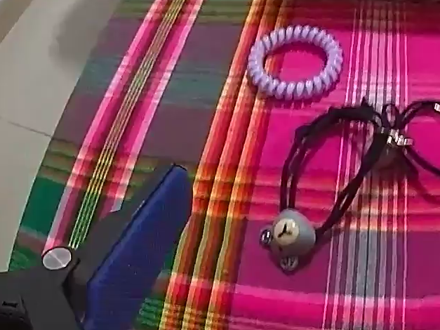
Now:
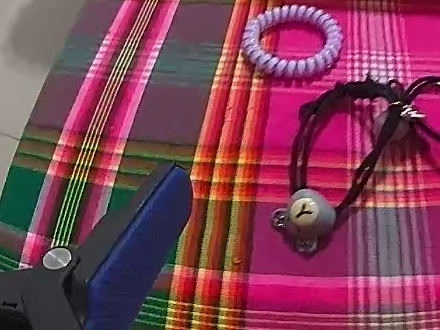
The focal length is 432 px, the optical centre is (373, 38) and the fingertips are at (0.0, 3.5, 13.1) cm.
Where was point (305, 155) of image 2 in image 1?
[295, 177]
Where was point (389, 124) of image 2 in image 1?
[374, 151]
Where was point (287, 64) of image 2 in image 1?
[286, 86]
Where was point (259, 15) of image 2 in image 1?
[264, 36]
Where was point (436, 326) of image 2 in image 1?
out of view
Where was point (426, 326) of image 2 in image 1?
out of view
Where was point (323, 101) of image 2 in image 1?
[316, 125]
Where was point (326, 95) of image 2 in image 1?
[320, 119]
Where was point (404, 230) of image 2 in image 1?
[384, 253]
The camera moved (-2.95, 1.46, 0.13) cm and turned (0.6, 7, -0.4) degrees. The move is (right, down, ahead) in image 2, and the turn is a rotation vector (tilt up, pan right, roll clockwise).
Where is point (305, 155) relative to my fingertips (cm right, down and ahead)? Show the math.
Same point in image 1: (295, 177)
Lens distortion: small
Corrected for the turn = (295, 177) rotated by (-0.6, -7, 0.4) degrees = (238, 186)
Shift in x = 238 - 305 = -67 px
Pixels from centre = 238 - 373 = -135 px
Depth = (focal length * move right - pixels from centre * move ahead) / shift = (432 * (-2.95) - (-135) * 0.13) / (-67) = (-1274.4 - (-17.55)) / (-67) = -1256.85 / (-67) = 18.8 cm
Right of the camera: about -3.0 cm
Down from the camera: about 5.3 cm
From the fingertips = (right, down, depth) - fingertips = (-3.0, 5.3, 18.8) - (0.0, 3.5, 13.1) = (-3.0, 1.8, 5.7) cm
Between the fingers? no
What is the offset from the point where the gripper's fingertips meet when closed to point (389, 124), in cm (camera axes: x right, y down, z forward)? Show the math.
Same point in image 1: (374, 151)
Lens distortion: small
Corrected for the turn = (374, 151) rotated by (-0.6, -7, 0.4) degrees = (320, 157)
Shift in x = 320 - 389 = -69 px
Pixels from centre = 320 - 373 = -53 px
Depth = (focal length * move right - pixels from centre * move ahead) / shift = (432 * (-2.95) - (-53) * 0.13) / (-69) = (-1274.4 - (-6.89)) / (-69) = -1267.51 / (-69) = 18.4 cm
Right of the camera = (x - centre x) * depth / focal length = (389 - 373) * 18.4 / 432 = 0.7 cm
Down from the camera = (y - centre y) * depth / focal length = (124 - 38) * 18.4 / 432 = 3.7 cm
From the fingertips = (right, down, depth) - fingertips = (0.7, 3.7, 18.4) - (0.0, 3.5, 13.1) = (0.7, 0.2, 5.3) cm
Between the fingers? no
